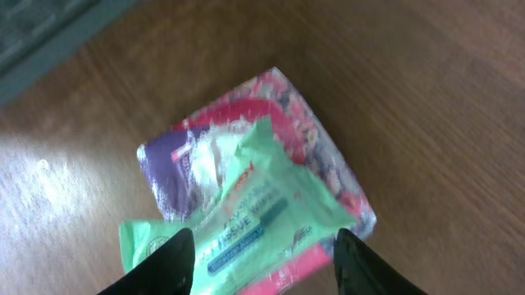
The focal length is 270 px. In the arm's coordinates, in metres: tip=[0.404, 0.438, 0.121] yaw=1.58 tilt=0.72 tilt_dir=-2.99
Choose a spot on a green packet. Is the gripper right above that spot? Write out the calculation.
Green packet: pixel (277, 212)
Going straight down, the gripper lands at: (268, 239)
Offset right in the image ≈ 0.004 m
Offset up in the image ≈ 0.013 m
Image right, in the arm's axes = (cos(yaw), sin(yaw)) = (cos(1.58), sin(1.58)) = (-0.009, 1.000)
Image up, in the arm's axes = (-sin(yaw), cos(yaw)) = (-1.000, -0.009)
Move = offset right × image right + offset up × image up = 0.004 × (-0.009, 1.000) + 0.013 × (-1.000, -0.009) = (-0.013, 0.004) m
New position = tip + move = (0.404, 0.438) + (-0.013, 0.004) = (0.391, 0.442) m
Length of the move = √((-0.013)² + 0.004²) = 0.014 m
Lined up (within 0.02 m)? 0.014 < 0.02, so yes
